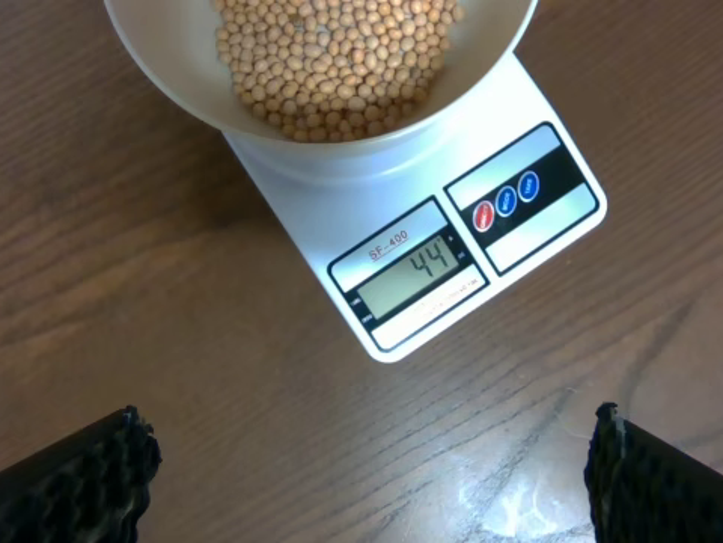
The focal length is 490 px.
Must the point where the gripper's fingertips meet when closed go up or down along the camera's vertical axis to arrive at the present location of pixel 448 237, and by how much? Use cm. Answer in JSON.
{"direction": "up", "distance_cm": 5.1}

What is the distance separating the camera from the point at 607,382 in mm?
264

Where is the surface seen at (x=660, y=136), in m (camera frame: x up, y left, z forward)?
(0.077, -0.171, 0.273)

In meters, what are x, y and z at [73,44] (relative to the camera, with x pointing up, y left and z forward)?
(0.131, 0.166, 0.285)

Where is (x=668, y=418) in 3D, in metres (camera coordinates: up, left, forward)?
(-0.081, -0.168, 0.262)

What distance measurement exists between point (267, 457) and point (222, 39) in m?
0.214

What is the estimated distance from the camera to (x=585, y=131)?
274 millimetres

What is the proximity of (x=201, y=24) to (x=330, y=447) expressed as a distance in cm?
22.1

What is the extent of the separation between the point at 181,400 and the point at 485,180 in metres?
0.201

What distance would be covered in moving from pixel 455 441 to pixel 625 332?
11.2 centimetres

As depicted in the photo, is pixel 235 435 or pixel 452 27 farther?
pixel 235 435

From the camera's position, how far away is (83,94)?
0.926 ft

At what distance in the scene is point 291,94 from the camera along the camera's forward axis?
0.228 metres

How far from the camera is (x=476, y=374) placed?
0.872ft

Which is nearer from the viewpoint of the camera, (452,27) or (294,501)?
(452,27)

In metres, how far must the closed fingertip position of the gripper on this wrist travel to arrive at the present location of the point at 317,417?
0.179

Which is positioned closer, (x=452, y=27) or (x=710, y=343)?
(x=452, y=27)

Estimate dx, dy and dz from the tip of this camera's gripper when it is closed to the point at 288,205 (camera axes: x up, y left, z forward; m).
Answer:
(0.067, 0.039, 0.156)

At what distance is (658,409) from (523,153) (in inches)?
6.25

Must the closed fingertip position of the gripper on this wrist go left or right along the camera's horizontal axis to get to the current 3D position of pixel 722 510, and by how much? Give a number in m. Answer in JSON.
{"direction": "right", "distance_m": 0.048}

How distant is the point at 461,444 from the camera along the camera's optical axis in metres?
0.263

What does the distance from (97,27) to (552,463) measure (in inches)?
14.00

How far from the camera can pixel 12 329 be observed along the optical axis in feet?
0.897

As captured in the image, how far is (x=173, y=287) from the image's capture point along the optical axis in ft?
0.896

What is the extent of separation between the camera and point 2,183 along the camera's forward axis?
0.280 metres
